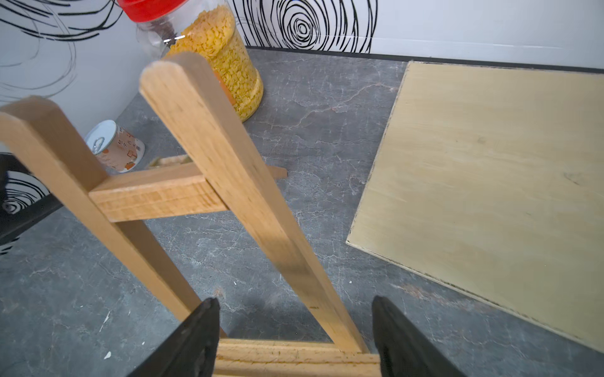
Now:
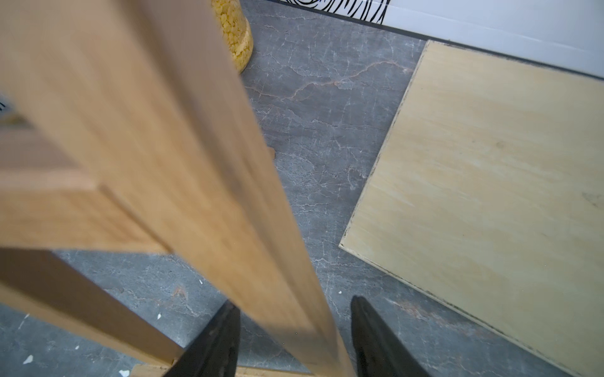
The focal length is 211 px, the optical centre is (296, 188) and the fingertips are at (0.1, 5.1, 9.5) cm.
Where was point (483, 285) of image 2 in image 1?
[476, 264]
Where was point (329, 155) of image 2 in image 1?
[332, 168]
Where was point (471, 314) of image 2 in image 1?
[467, 290]
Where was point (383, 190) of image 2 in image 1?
[379, 192]
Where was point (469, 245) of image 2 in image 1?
[460, 230]
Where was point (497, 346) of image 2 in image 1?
[496, 318]
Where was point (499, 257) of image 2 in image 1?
[488, 238]
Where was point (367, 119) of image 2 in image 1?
[362, 134]
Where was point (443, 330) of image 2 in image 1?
[445, 307]
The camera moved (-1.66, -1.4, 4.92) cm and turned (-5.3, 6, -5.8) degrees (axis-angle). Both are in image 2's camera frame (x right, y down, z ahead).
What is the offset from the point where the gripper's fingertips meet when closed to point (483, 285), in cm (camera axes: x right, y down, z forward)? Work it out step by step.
Same point in image 1: (476, 264)
Lens distortion: small
Without the rotation = (476, 264) rotated by (5.3, -6, 5.8) degrees = (430, 253)
Shift in x = 430 − 483 = -53 px
Pixels from centre = 430 − 296 = 134 px
Depth = (focal length × move right − pixels from centre × move ahead) ÷ shift = (211 × (-1.66) − 134 × 4.92) ÷ (-53) = (-350.26 − 659.28) ÷ (-53) = -1009.54 ÷ (-53) = 19.0 cm
Right of the camera ≈ 16.9 cm
Down from the camera ≈ 8.2 cm
Offset = (right, down, depth) − fingertips = (16.9, 8.2, 19.0) − (0.1, 5.1, 9.5) = (16.8, 3.1, 9.5) cm
Between the fingers? no
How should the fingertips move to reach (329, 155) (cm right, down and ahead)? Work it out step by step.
Same point in image 1: (332, 168)
Lens distortion: small
Without the rotation = (332, 168) rotated by (5.3, -6, 5.8) degrees = (313, 151)
Shift in x = 313 − 329 = -16 px
Pixels from centre = 313 − 296 = 17 px
Depth = (focal length × move right − pixels from centre × move ahead) ÷ shift = (211 × (-1.66) − 17 × 4.92) ÷ (-16) = (-350.26 − 83.64) ÷ (-16) = -433.9 ÷ (-16) = 27.1 cm
Right of the camera ≈ 4.3 cm
Down from the camera ≈ -3.9 cm
Offset = (right, down, depth) − fingertips = (4.3, -3.9, 27.1) − (0.1, 5.1, 9.5) = (4.2, -9.0, 17.6) cm
Between the fingers? no
